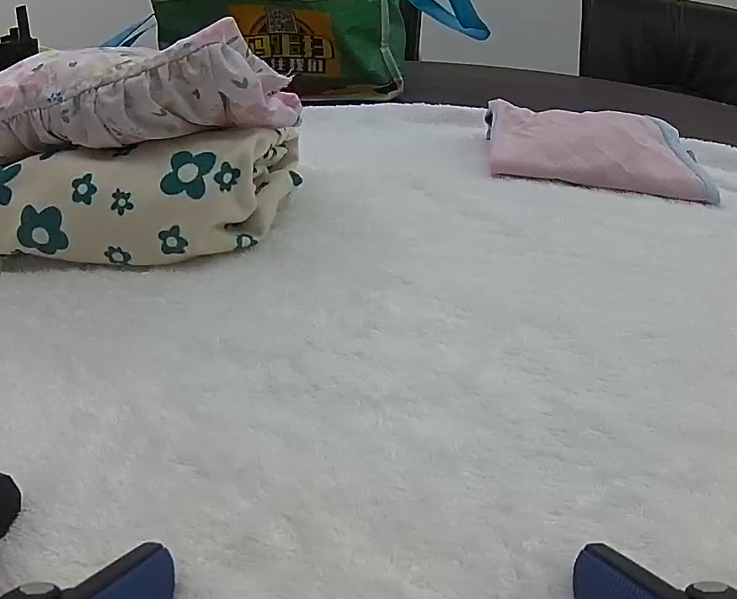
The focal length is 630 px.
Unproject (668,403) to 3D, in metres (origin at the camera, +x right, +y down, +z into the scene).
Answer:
(0.109, 0.035, 0.208)

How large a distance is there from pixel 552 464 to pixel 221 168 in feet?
0.652

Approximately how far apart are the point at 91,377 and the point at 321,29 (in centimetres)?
51.3

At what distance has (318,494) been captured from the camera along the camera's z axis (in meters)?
0.174

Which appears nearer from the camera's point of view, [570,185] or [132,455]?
[132,455]

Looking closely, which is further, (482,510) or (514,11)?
(514,11)

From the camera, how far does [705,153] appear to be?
496 mm

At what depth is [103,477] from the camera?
0.590 ft

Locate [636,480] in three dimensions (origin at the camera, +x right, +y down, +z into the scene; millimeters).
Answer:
(83, 53, 175)

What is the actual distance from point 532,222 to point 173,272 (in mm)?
198

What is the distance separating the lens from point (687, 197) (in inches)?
15.77

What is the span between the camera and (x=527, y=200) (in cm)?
38.2

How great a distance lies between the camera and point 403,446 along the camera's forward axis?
192 mm

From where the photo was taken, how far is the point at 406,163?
0.443 meters

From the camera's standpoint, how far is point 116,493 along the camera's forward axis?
0.571ft

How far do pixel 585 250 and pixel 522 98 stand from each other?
1.436ft

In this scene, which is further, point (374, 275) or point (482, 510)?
point (374, 275)

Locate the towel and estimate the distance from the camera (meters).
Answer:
(463, 377), 0.222 meters
